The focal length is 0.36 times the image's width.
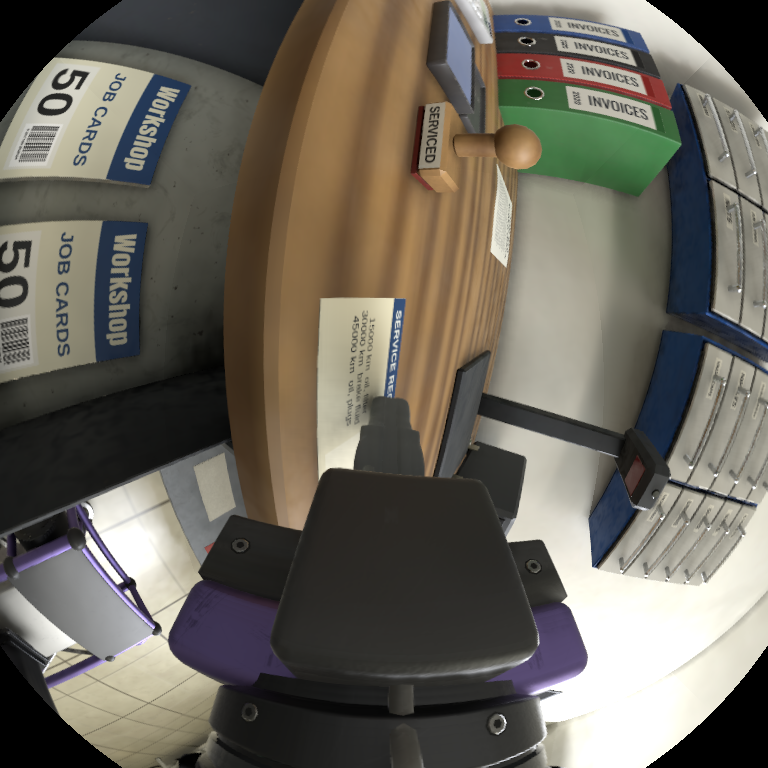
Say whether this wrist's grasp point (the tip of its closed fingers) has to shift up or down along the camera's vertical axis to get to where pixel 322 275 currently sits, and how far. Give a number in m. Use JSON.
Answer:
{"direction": "up", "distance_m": 0.058}

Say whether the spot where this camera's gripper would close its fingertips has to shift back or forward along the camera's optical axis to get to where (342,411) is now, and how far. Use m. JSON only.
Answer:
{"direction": "back", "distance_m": 0.027}

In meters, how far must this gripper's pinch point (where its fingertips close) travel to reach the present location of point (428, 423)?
0.126

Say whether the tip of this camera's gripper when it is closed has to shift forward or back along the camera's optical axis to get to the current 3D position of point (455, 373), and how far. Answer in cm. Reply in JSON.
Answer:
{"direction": "forward", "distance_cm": 16.1}

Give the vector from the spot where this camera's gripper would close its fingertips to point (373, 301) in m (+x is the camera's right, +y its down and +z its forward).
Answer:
(-0.009, -0.058, -0.029)

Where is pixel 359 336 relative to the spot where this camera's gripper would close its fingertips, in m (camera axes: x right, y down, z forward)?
(-0.015, -0.039, -0.032)

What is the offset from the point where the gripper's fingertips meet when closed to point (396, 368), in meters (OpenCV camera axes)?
(0.005, -0.026, 0.014)

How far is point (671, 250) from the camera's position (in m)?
0.354

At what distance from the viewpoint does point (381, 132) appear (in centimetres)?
10.0

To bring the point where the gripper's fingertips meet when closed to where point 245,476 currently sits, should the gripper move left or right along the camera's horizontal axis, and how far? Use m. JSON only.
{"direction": "left", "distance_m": 0.075}

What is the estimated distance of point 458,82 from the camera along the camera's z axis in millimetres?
114

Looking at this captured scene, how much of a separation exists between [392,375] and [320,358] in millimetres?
72

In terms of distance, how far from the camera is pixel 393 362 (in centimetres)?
17.6

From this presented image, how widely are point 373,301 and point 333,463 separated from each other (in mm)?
88

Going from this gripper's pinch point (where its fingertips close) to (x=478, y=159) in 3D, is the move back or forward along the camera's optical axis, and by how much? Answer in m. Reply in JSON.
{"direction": "forward", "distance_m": 0.061}

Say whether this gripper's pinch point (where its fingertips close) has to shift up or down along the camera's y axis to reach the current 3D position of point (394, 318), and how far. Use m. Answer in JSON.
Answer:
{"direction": "up", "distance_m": 0.054}

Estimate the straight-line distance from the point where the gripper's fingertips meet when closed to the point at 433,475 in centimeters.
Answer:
24.7

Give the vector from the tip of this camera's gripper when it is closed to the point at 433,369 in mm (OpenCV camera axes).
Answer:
(42, -29, 83)

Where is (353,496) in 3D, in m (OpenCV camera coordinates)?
(-0.005, 0.018, 0.042)
